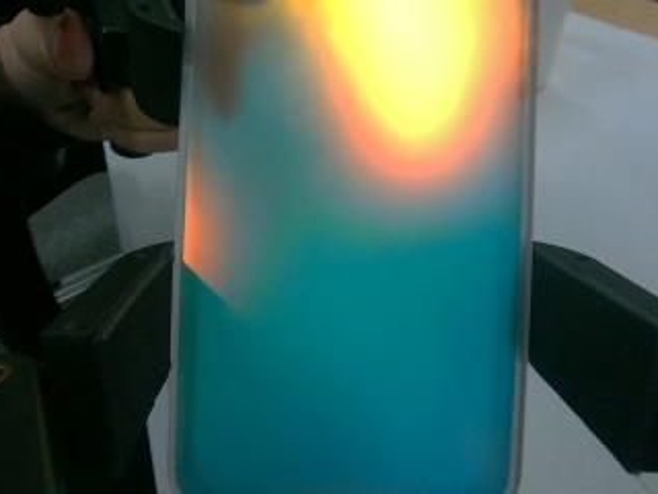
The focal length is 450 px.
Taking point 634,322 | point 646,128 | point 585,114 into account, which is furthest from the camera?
point 585,114

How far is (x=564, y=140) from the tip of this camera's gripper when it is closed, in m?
0.302

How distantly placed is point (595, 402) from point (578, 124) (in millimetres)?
338

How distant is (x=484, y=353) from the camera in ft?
0.271

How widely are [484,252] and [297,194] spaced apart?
36 mm

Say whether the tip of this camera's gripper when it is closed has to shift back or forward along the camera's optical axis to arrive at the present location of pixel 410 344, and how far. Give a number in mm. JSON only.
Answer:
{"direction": "back", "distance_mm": 31}

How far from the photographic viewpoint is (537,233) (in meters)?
0.291

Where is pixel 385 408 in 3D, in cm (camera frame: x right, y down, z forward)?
(1.0, 2.9, 8.1)

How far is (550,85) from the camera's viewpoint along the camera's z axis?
0.397 meters

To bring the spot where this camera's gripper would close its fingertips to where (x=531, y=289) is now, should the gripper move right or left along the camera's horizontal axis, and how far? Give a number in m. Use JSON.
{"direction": "right", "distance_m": 0.035}

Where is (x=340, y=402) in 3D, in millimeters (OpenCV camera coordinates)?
(2, 28, 81)

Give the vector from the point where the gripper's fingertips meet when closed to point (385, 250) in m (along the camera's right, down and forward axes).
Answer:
(0.007, -0.006, -0.029)

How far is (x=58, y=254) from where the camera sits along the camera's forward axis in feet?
5.305

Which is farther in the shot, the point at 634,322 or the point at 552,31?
the point at 552,31

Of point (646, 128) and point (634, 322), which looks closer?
point (634, 322)

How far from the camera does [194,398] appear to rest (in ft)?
0.261

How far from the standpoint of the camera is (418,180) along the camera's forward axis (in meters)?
0.085

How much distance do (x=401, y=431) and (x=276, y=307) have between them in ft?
0.104

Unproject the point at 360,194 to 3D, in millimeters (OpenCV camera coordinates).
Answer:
(6, -10, 84)

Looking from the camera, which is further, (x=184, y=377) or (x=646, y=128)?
(x=646, y=128)

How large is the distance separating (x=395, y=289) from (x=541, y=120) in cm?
34.2

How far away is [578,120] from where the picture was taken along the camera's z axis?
35.8cm

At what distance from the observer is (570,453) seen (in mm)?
204

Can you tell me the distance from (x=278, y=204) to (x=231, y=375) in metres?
0.032

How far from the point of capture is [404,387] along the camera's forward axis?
0.267 feet

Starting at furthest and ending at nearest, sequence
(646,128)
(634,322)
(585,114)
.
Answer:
(585,114) → (646,128) → (634,322)

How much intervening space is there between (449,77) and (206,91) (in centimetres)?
4.7
